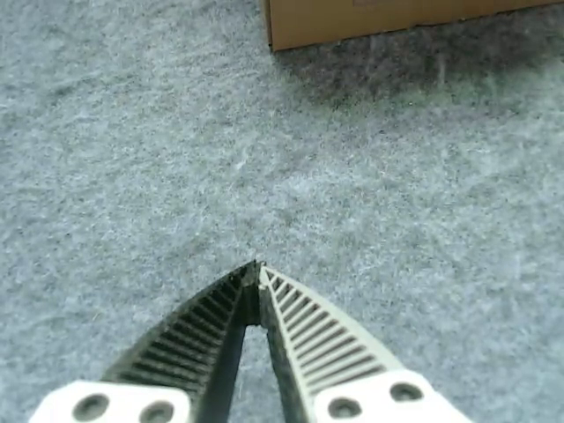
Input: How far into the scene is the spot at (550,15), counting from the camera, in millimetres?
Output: 177 mm.
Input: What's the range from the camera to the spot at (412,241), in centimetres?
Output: 15.3 cm.
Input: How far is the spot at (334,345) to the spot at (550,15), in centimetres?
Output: 18.3 cm.
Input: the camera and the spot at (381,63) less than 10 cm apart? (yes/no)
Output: No.
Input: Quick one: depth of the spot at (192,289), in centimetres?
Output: 15.3 cm.
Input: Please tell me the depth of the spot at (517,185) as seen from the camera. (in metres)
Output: 0.157 m.
